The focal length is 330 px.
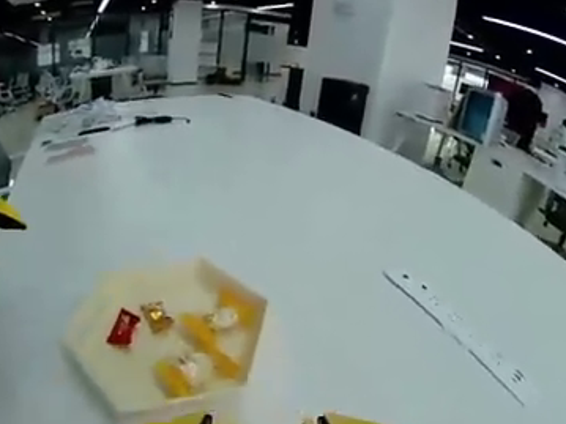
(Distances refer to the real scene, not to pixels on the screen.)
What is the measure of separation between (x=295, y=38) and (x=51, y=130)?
312.7cm

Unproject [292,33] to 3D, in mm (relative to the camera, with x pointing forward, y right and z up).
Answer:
(3551, 129, 2130)

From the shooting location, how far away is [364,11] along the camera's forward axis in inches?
102.61

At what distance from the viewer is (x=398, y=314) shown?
1.348 ft

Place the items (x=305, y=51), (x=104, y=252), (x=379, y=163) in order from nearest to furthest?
1. (x=104, y=252)
2. (x=379, y=163)
3. (x=305, y=51)

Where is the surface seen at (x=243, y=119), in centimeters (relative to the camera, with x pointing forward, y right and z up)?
(132.4, -15.6, 38.4)

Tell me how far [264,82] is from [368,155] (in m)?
6.047

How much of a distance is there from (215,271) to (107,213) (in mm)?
290

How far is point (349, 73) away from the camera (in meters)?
2.932

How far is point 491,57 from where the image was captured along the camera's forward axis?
5.478 m

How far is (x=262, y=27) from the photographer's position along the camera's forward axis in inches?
247.44

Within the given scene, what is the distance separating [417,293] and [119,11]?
24.279 feet

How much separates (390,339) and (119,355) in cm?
31.2

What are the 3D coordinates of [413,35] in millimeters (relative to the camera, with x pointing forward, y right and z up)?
(2634, 1204, 1698)

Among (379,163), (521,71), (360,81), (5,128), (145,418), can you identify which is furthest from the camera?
(521,71)

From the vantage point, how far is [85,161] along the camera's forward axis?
30.67 inches

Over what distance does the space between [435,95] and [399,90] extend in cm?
54.9

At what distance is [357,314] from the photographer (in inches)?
15.83

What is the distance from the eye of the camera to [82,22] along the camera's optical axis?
5094 mm

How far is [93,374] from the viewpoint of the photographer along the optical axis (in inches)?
9.80

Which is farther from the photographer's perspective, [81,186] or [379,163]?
[379,163]

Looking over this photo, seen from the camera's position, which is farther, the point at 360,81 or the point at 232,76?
the point at 232,76

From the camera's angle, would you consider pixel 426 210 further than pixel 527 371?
Yes
